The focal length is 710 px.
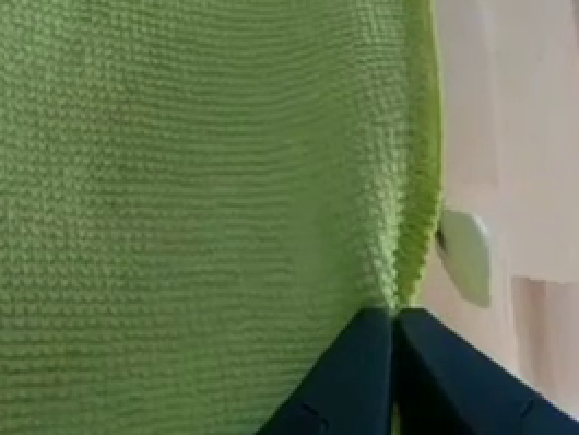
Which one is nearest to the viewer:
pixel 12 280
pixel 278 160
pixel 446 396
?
pixel 446 396

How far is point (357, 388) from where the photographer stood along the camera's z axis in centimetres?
7.7

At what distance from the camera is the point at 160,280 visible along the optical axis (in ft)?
0.389

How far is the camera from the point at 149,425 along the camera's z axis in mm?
111

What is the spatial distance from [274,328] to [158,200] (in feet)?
0.096

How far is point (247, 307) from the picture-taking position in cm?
12.0

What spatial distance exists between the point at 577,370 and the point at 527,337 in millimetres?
22

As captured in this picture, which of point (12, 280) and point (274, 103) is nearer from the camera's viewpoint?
point (12, 280)

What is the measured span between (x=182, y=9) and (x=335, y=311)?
6.2 cm

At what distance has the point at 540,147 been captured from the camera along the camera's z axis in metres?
0.206

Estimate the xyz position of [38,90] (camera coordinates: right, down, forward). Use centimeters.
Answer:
(-4.0, -2.0, 11.6)

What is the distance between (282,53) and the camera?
0.137 m

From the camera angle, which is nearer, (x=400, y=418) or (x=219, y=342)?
(x=400, y=418)

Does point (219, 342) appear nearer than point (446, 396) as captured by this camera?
No

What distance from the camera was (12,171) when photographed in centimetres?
11.1

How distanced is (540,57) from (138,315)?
0.159 metres

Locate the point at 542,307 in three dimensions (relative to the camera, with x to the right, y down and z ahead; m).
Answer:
(0.068, 0.024, 0.187)

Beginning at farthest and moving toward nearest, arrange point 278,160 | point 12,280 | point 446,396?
point 278,160 → point 12,280 → point 446,396

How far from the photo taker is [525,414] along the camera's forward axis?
0.231 feet

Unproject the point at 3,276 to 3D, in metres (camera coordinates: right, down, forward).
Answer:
(-0.042, 0.009, 0.107)

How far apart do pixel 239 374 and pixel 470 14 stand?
0.433 feet

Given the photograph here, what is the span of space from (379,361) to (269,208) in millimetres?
48

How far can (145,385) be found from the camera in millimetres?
113
